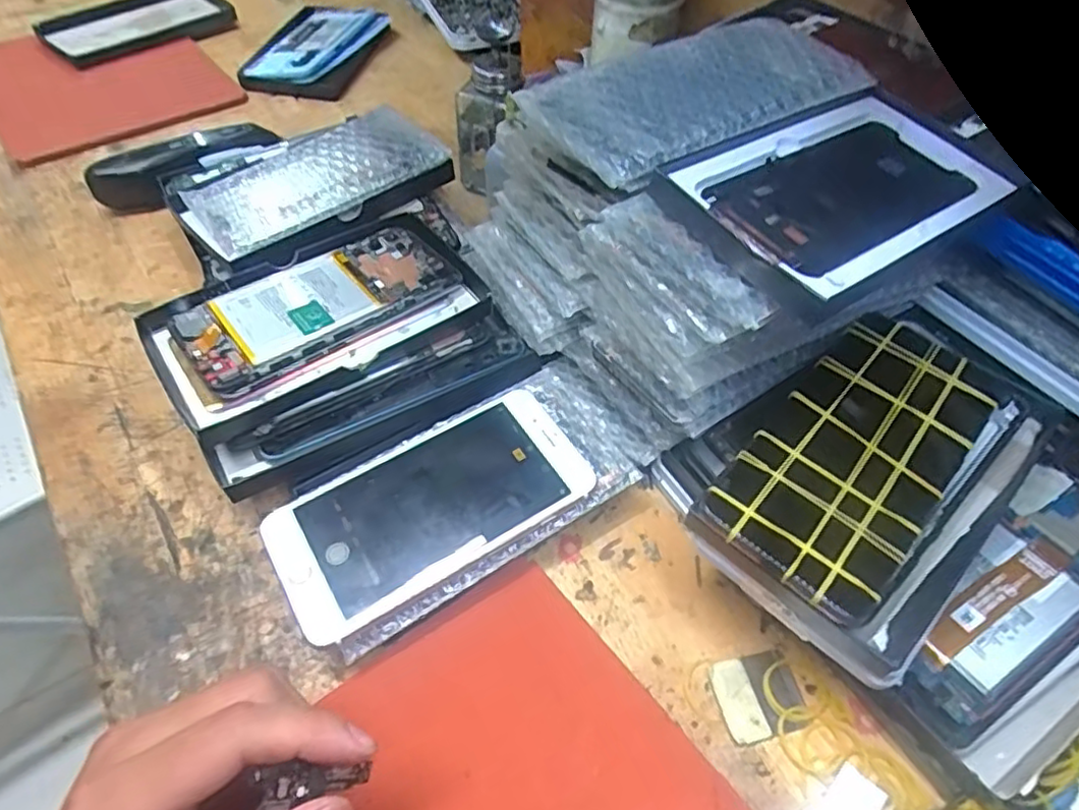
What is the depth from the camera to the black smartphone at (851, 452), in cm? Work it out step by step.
Edges: (940, 345), (772, 574)
Physical size across the line of sight ≈ 12.8 cm
Apparent size = √((940 − 772)² + (574 − 345)²) = 284 px
Focal length ≈ 660 px
Distance from the camera = focal length × physical size ÷ apparent size = 660 × 12.8 ÷ 284 = 29.7 cm
